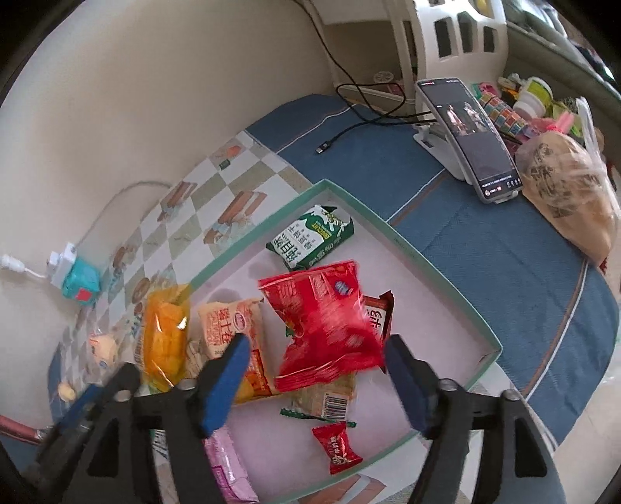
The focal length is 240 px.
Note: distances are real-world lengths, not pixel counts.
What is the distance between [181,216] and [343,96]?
383 mm

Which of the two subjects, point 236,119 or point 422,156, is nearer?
point 422,156

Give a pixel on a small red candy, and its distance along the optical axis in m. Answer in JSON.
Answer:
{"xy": [338, 446], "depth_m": 0.141}

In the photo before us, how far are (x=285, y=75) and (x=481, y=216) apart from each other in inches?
18.63

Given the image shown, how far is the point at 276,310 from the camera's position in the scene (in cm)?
16.0

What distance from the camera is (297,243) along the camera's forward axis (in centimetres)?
21.6

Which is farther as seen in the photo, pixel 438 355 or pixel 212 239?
pixel 212 239

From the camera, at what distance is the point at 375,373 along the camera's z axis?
0.172 meters

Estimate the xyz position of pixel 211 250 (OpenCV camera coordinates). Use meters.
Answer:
(-0.134, -0.029, 0.288)

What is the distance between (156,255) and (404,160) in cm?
39.6

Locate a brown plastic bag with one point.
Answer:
(571,194)

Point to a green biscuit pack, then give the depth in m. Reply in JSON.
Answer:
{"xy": [311, 237], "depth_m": 0.215}

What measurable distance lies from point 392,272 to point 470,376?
0.371 ft

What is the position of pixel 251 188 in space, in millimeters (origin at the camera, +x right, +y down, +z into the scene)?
(-89, -120, 315)

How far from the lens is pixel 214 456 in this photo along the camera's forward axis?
13.9cm

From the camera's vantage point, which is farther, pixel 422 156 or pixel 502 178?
pixel 422 156

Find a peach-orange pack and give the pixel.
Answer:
(229, 330)

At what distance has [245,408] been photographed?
0.187 metres

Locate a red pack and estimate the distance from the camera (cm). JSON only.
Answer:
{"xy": [322, 322], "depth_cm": 13.0}

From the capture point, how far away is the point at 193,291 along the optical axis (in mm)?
243

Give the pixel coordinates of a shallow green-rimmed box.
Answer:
[439, 271]

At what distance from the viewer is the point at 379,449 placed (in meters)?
0.144

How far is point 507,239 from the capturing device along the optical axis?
0.595ft
